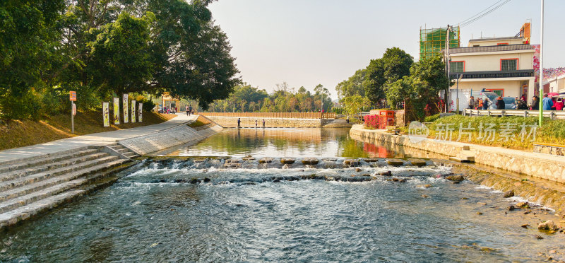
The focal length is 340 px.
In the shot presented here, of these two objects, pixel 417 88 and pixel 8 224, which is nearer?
pixel 8 224

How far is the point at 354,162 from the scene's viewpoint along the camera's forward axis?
57.9ft

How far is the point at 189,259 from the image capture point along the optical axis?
721 centimetres

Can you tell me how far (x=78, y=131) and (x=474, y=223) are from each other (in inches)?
972

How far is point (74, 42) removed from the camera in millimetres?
29484

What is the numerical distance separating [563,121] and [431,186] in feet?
26.2

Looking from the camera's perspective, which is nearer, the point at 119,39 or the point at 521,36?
the point at 119,39

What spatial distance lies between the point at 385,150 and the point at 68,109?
2451 cm

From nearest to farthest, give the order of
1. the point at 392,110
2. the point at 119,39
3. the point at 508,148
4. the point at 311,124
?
the point at 508,148 → the point at 119,39 → the point at 392,110 → the point at 311,124

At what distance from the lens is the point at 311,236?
27.9 feet

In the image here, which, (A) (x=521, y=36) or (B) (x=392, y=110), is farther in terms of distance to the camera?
(A) (x=521, y=36)

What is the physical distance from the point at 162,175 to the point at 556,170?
52.0ft

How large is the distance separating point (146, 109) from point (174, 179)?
31.7m

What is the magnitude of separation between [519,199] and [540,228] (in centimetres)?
313

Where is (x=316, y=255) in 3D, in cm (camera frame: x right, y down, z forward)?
(76, 274, 744)

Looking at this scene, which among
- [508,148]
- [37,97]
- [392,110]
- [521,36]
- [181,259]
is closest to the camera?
[181,259]

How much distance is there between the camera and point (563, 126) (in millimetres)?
15297

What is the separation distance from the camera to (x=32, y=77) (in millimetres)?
17891

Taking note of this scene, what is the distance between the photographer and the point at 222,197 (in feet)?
39.8

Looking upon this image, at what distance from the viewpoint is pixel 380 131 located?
3328cm

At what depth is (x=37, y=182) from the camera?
11.5 metres

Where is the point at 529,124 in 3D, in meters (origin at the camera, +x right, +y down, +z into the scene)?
(12.66, -0.34, 17.30)

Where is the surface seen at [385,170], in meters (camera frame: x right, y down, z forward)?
(4.98, 1.89, 16.22)
